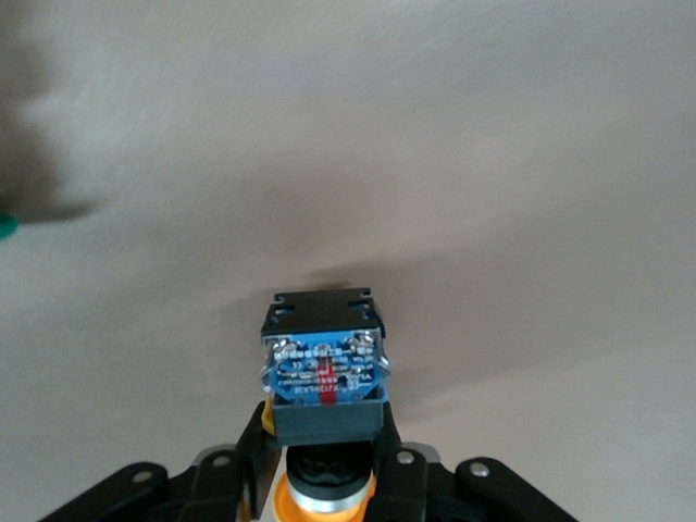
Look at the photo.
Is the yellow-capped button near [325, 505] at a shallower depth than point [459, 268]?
yes
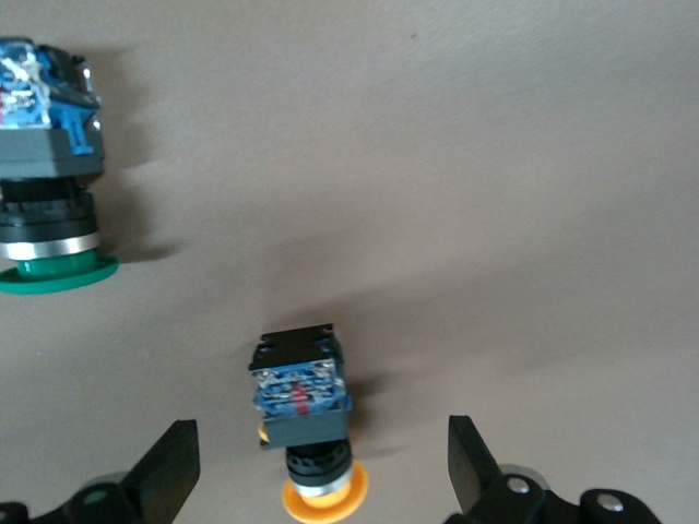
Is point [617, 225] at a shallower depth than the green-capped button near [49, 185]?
no
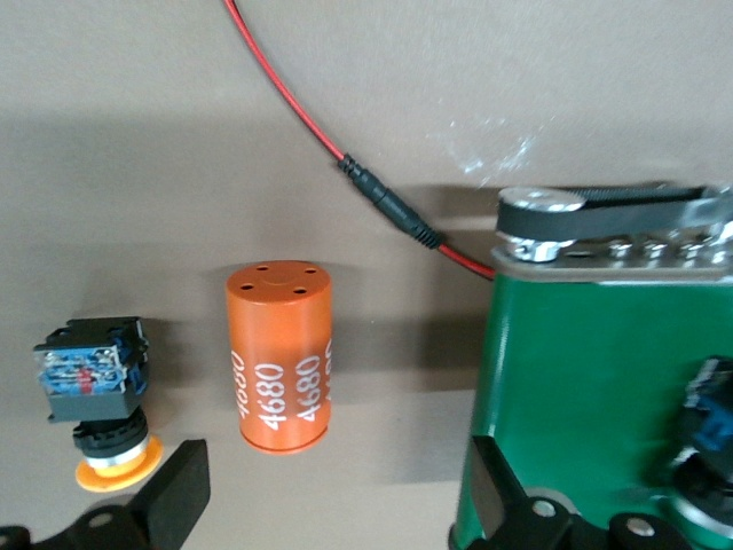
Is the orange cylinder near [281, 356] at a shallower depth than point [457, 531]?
yes
